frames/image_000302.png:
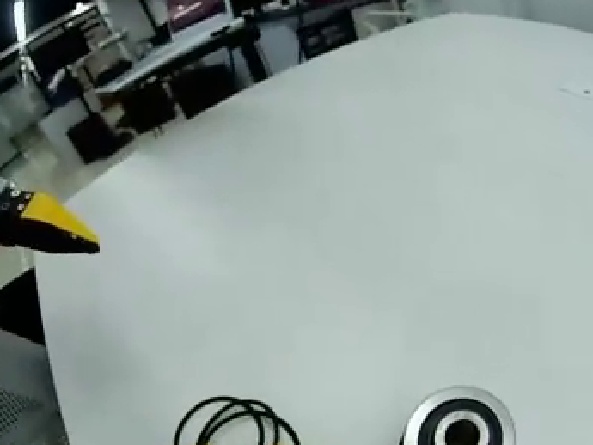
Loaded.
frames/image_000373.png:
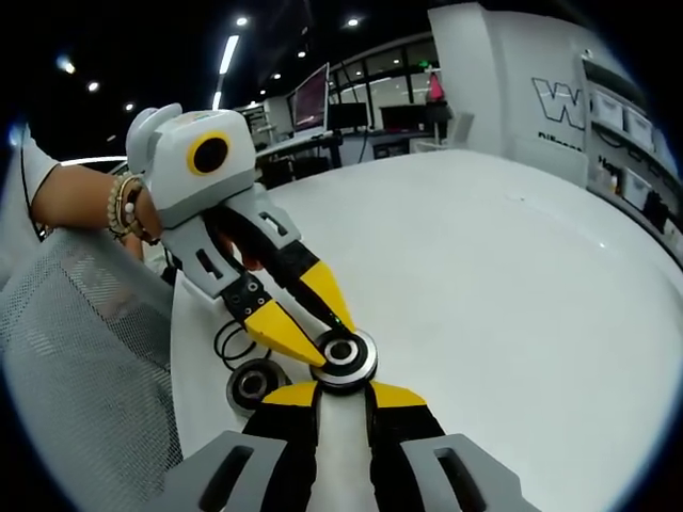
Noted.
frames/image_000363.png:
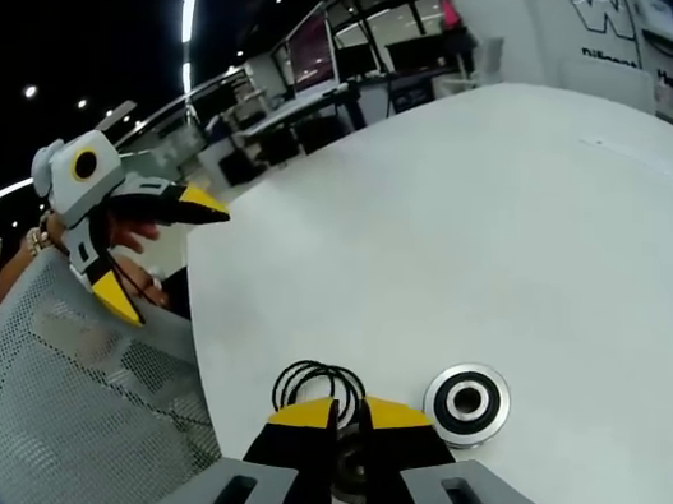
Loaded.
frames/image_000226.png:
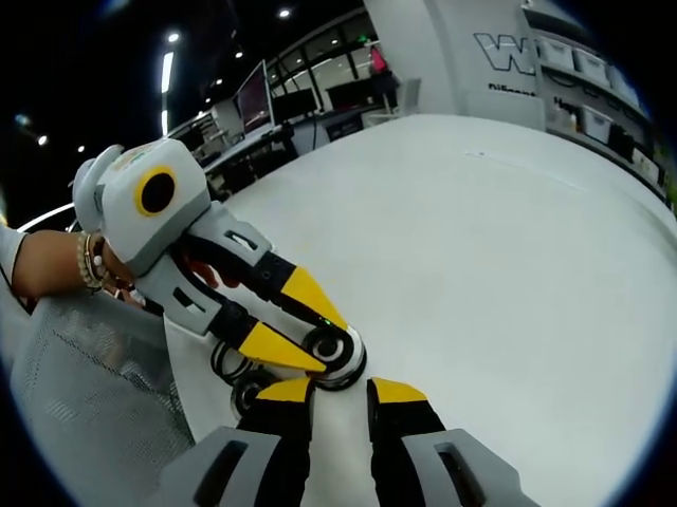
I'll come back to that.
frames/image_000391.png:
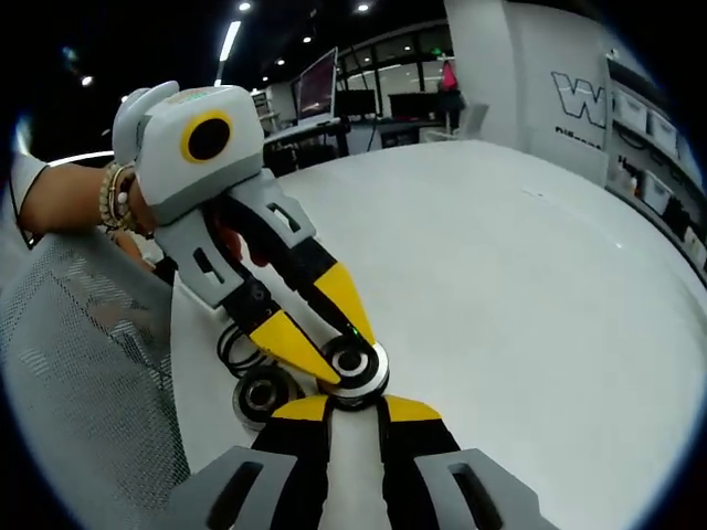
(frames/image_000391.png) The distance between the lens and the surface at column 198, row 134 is 7 centimeters.
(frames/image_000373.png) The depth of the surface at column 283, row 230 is 14 centimeters.
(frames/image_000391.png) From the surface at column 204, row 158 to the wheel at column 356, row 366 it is 13 centimeters.
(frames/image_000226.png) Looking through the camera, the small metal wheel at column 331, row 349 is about 13 centimeters away.
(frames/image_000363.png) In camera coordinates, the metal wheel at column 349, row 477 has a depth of 9 centimeters.
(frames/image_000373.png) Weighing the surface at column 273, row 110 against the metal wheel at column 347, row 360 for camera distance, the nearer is the metal wheel at column 347, row 360.
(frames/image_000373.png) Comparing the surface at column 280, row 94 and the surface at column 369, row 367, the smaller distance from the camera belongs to the surface at column 369, row 367.
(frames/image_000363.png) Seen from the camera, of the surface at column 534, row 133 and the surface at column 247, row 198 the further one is the surface at column 247, row 198.
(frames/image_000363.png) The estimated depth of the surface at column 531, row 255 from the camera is 16 centimeters.
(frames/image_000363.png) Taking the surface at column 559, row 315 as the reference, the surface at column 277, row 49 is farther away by 403 centimeters.
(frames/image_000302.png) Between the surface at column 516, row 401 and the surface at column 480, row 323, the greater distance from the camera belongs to the surface at column 480, row 323.
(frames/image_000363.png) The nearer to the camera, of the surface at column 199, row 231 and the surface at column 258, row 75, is the surface at column 199, row 231.
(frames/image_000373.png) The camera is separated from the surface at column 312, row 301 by 14 centimeters.
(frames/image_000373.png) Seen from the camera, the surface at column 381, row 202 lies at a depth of 36 centimeters.
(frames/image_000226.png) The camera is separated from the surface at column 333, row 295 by 19 centimeters.
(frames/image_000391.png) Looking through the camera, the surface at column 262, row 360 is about 15 centimeters away.
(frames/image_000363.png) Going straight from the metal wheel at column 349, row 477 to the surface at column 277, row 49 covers 591 centimeters.
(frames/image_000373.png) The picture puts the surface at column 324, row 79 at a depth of 48 centimeters.
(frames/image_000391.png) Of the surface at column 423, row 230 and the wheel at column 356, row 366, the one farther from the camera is the surface at column 423, row 230.
